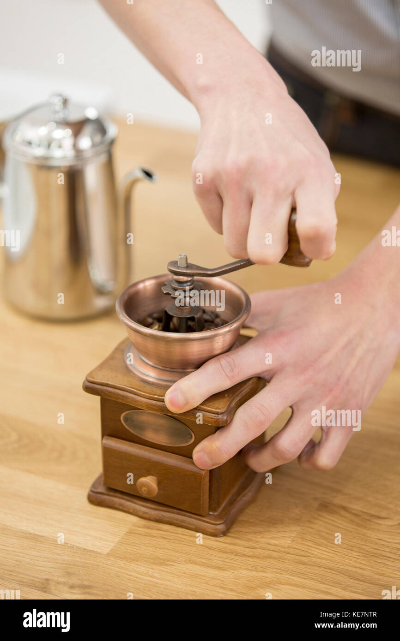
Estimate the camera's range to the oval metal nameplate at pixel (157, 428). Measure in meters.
0.706 meters
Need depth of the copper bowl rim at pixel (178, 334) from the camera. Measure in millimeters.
670 millimeters
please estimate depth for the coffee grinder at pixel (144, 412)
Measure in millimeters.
703 millimeters
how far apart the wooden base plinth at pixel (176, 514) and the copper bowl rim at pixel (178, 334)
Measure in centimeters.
13.2 centimeters
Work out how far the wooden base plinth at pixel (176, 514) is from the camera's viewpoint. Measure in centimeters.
72.0 centimeters
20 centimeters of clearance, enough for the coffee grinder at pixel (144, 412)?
yes
